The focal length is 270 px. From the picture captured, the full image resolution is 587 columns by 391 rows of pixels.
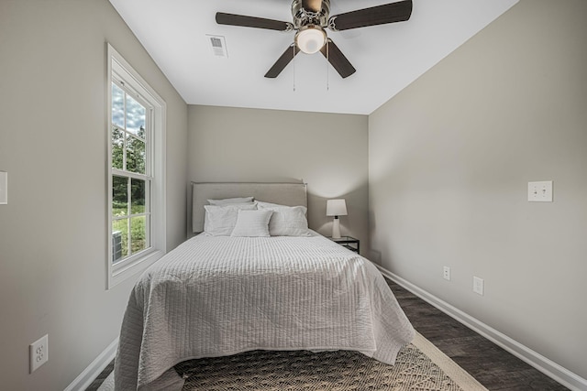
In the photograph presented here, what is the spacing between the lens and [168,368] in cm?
139

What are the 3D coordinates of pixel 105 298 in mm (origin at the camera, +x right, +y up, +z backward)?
(-1264, -698, -1805)

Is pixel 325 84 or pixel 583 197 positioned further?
pixel 325 84

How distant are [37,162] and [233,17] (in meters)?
1.33

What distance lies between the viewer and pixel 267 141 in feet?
12.7

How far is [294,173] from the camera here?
395 centimetres

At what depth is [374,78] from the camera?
9.57 feet

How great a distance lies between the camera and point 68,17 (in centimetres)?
143

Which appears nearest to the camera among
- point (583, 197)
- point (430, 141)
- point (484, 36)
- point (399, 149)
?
point (583, 197)

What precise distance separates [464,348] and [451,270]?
0.72 m

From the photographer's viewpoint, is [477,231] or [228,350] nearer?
[228,350]

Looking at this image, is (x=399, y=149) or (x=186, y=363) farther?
(x=399, y=149)

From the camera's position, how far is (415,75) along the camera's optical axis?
2.86 meters

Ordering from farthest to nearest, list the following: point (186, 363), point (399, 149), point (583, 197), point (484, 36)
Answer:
point (399, 149)
point (484, 36)
point (186, 363)
point (583, 197)

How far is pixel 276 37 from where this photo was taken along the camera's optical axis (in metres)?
2.21

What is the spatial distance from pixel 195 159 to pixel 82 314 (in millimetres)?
2511

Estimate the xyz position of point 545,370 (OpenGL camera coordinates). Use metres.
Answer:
(1.52, -1.06, -1.62)

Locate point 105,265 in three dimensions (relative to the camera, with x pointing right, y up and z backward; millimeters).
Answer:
(-1256, -465, -1785)

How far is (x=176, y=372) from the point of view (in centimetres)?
157

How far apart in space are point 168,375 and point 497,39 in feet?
10.1

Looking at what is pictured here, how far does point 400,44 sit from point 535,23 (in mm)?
876

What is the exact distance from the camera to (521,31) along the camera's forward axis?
180 centimetres

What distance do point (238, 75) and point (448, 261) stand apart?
2.79 meters
